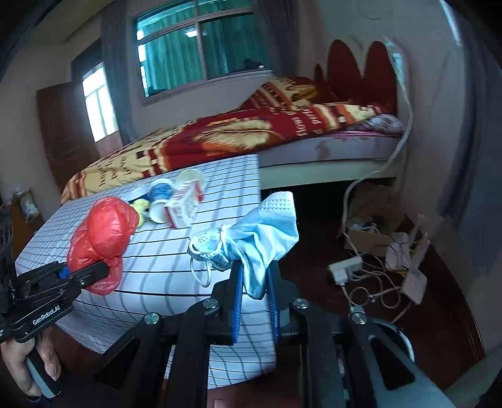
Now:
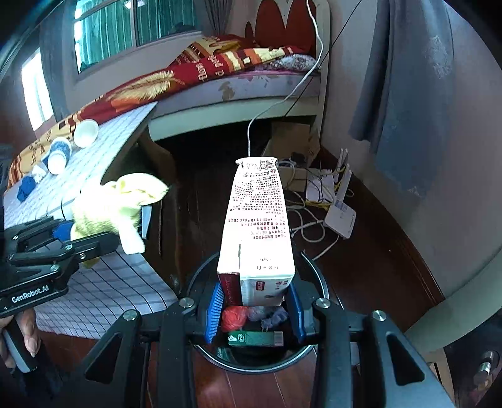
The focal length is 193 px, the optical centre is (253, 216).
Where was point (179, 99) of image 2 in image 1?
[276, 153]
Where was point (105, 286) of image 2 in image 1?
hidden
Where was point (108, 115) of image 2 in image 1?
[198, 158]
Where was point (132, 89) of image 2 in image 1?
[224, 133]
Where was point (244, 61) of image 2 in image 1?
[339, 120]
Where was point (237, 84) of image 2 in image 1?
[332, 144]
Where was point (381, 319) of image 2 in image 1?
on the gripper
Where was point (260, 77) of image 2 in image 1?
[353, 138]
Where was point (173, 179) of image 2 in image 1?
hidden
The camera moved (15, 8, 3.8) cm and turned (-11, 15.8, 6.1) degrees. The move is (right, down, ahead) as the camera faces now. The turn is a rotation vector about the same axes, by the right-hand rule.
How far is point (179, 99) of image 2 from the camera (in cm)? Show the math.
Same point in image 1: (276, 153)
Lens distortion: too large to triangulate
Depth by eye ≈ 58.8 cm
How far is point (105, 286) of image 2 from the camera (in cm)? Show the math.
Same point in image 1: hidden, so can't triangulate
Depth by eye ≈ 30.4 cm
